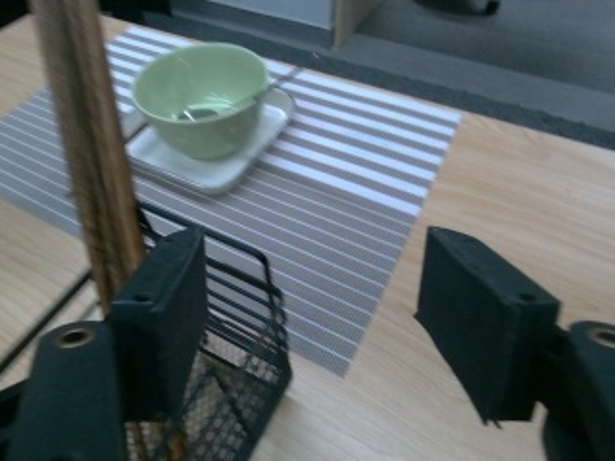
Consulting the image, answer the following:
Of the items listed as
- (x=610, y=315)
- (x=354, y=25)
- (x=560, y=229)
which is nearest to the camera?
(x=610, y=315)

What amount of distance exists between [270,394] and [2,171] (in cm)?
34.5

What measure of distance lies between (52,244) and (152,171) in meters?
0.107

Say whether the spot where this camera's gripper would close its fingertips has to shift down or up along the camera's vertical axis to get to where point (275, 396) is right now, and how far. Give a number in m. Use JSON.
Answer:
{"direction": "down", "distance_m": 0.098}

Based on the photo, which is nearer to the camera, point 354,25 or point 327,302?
point 327,302

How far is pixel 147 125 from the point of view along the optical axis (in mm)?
424

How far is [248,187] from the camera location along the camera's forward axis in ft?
1.230

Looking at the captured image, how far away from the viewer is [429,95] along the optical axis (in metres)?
1.421

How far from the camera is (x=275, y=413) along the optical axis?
260 millimetres

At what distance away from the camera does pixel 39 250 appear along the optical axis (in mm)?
332

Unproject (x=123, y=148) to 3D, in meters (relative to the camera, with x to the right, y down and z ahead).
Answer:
(-0.077, -0.034, 0.170)

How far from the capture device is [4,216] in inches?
13.98

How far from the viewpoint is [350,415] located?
0.856 ft

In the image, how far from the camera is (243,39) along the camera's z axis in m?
1.666

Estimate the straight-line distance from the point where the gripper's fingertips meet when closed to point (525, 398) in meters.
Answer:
0.057

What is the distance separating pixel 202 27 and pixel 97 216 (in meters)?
1.815

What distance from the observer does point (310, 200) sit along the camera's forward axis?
14.40 inches

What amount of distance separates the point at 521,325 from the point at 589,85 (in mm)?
1710

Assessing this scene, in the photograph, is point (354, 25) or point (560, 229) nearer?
point (560, 229)

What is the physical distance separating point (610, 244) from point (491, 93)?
1.239 m

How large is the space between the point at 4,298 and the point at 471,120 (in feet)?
1.470

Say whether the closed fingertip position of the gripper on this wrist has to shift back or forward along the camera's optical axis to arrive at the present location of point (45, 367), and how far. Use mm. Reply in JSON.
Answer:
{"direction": "back", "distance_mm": 53}

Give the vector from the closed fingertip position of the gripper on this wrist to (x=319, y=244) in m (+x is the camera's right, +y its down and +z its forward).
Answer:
(0.008, 0.005, 0.224)

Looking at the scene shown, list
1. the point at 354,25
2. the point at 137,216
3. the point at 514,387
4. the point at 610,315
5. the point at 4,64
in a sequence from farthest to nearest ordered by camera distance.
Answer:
the point at 354,25, the point at 4,64, the point at 610,315, the point at 137,216, the point at 514,387

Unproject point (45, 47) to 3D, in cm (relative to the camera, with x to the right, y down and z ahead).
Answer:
(-9.8, -6.9, 14.9)

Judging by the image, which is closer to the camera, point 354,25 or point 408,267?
point 408,267

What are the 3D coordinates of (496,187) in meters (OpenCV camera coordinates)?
(0.165, -0.038, 0.376)
